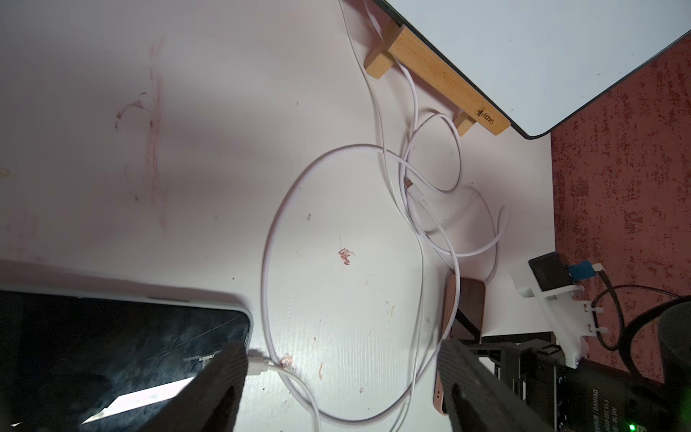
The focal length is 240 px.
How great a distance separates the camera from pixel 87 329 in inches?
4.78

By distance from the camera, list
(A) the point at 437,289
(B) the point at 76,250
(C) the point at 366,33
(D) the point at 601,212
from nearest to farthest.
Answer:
(B) the point at 76,250 < (C) the point at 366,33 < (A) the point at 437,289 < (D) the point at 601,212

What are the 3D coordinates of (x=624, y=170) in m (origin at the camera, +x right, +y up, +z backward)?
(0.586, 0.085, -0.504)

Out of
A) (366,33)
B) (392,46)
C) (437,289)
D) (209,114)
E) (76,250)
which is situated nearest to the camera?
(76,250)

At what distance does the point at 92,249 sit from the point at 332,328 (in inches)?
6.60

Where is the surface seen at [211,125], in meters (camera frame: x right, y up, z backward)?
(-0.090, 0.057, -0.166)

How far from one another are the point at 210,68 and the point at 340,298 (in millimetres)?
195

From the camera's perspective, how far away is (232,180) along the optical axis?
0.172m

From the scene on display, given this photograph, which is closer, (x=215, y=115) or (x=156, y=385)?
(x=156, y=385)

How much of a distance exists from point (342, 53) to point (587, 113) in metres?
0.657

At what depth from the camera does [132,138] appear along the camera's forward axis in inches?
5.61

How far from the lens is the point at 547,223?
20.26 inches

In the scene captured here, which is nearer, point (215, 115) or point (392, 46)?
point (215, 115)

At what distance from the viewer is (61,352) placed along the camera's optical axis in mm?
116

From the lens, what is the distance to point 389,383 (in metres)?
0.245

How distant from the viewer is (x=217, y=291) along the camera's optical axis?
0.536ft

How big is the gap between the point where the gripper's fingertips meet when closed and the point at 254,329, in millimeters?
106

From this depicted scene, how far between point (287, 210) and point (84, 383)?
0.455ft

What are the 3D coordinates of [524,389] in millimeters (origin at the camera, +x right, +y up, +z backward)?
(156, -141, -208)

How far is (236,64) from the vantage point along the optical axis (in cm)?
17.7

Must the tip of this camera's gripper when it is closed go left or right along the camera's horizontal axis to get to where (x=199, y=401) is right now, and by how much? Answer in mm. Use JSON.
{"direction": "left", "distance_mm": 39}

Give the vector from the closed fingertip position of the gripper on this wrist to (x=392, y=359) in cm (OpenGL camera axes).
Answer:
(5.1, -8.9, -15.3)

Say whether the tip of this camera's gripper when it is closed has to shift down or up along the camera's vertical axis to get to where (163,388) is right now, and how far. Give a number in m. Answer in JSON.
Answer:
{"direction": "down", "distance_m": 0.042}

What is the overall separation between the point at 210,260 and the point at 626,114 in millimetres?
797

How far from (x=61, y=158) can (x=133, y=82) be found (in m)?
0.054

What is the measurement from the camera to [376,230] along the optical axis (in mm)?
246

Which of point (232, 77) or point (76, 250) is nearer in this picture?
point (76, 250)
